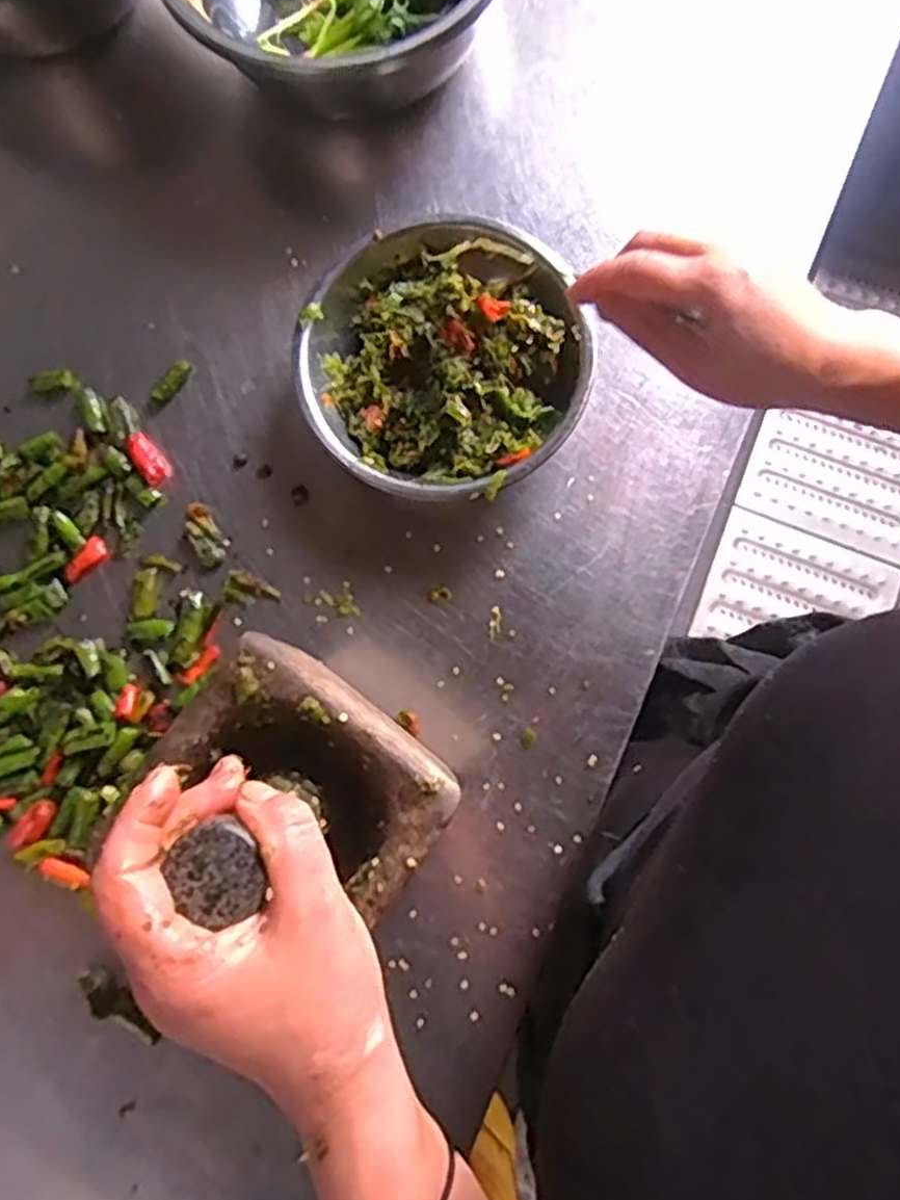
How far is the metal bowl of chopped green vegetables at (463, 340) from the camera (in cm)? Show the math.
Edge pixels: (293, 357), (595, 357)
Actual span ~ 19.5 cm
Span in the image = 595 - 293 = 302 px
Focal length ~ 790 px
Distance = focal length * actual span / span in the image = 790 * 19.5 / 302 = 51.0 cm
